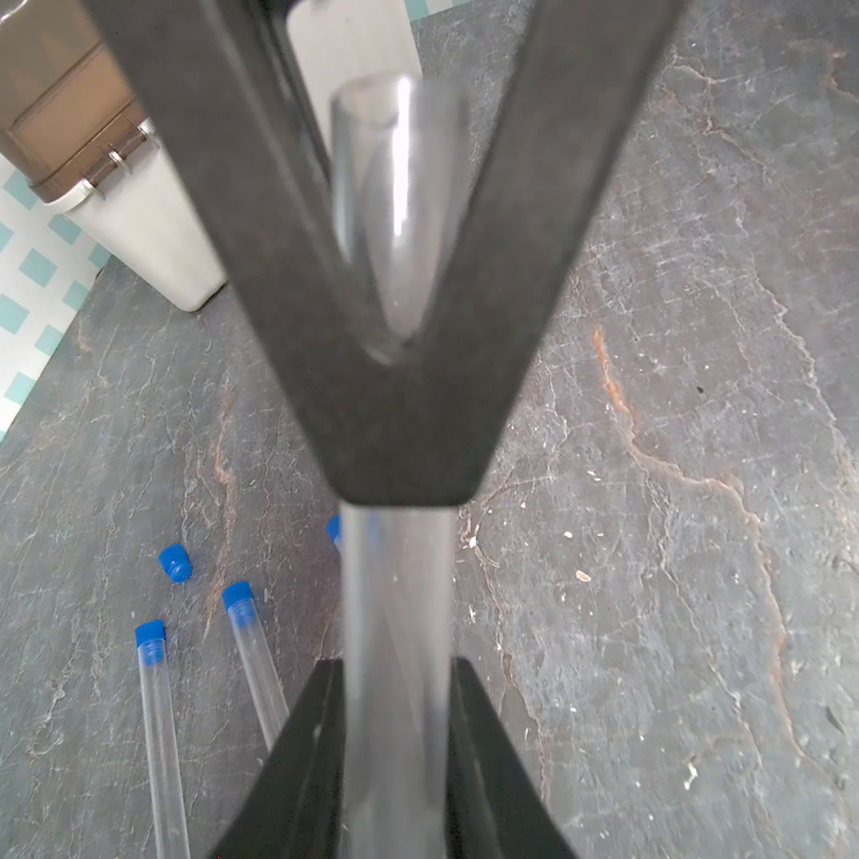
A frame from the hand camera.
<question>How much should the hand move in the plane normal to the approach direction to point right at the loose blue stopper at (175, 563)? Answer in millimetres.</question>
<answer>Left 137 mm, down 129 mm.</answer>
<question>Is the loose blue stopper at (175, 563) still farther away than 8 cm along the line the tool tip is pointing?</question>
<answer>Yes.</answer>
